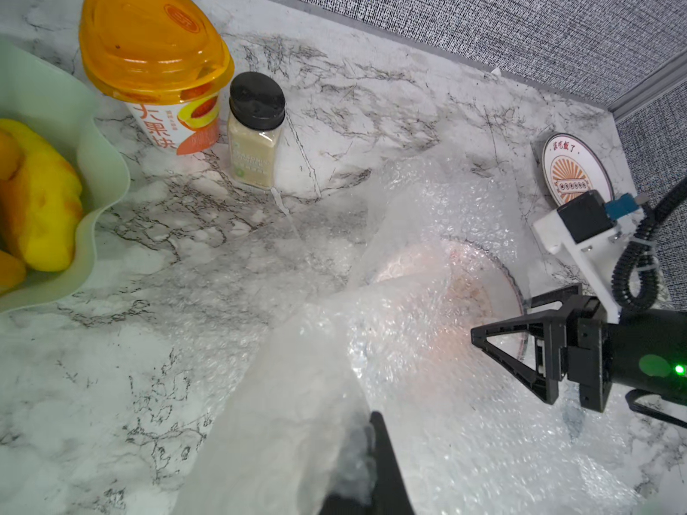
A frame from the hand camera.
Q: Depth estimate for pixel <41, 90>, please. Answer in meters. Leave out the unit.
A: 0.241
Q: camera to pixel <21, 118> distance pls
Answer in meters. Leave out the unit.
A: 0.248
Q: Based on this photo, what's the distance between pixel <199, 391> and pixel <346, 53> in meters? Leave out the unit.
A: 0.433
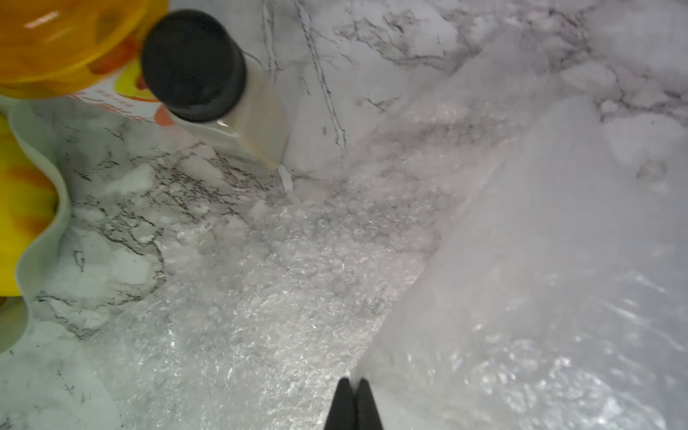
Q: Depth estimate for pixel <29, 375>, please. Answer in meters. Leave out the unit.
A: 0.222
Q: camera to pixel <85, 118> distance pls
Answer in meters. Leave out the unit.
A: 0.231
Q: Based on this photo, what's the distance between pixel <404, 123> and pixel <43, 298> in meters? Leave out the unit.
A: 0.307
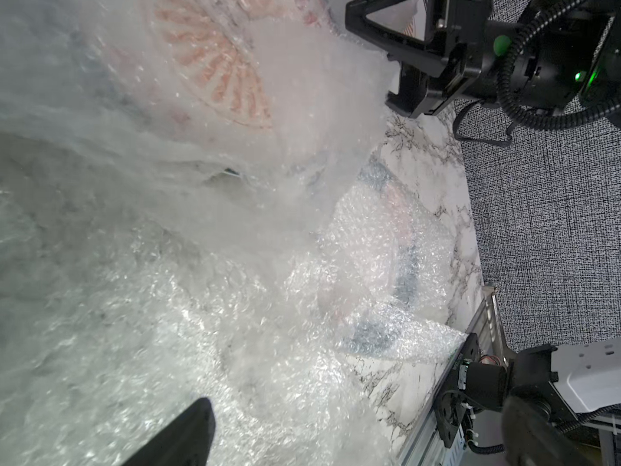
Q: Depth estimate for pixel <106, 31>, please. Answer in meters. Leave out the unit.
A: 0.164
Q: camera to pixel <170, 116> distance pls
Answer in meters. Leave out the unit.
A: 0.179
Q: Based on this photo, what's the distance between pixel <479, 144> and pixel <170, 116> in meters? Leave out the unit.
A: 0.627
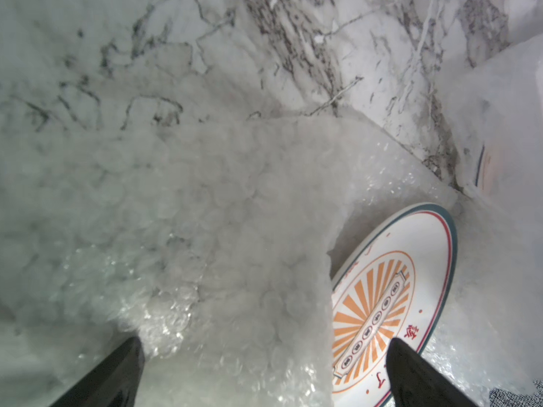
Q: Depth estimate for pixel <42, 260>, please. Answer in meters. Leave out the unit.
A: 0.068
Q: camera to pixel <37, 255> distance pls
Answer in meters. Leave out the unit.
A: 0.067
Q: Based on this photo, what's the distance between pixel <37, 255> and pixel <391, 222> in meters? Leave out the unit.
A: 0.164
